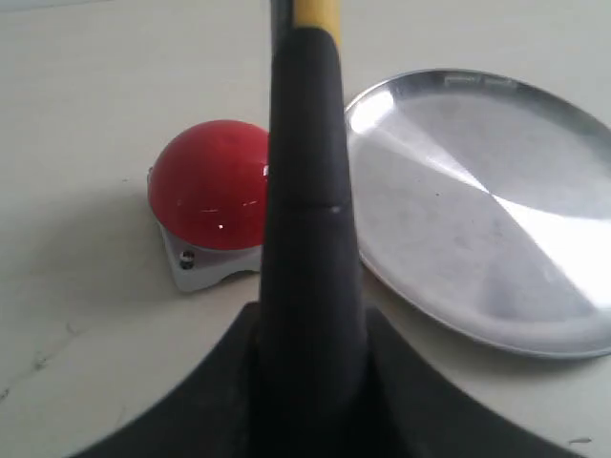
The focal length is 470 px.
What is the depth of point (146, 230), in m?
0.315
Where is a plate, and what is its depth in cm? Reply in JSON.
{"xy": [487, 204], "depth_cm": 35.6}
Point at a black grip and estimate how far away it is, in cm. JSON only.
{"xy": [311, 239], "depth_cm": 8.8}
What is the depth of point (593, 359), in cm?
29.2
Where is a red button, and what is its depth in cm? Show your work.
Location: (211, 182)
Edges: (203, 288), (209, 121)
Size in the image = √((209 − 203)² + (288 − 121)²) = 167 px
True size ≈ 10.1 cm
Depth = focal length × true size ÷ size in the image = 470 × 10.1 ÷ 167 = 28.4 cm
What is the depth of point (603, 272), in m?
0.326
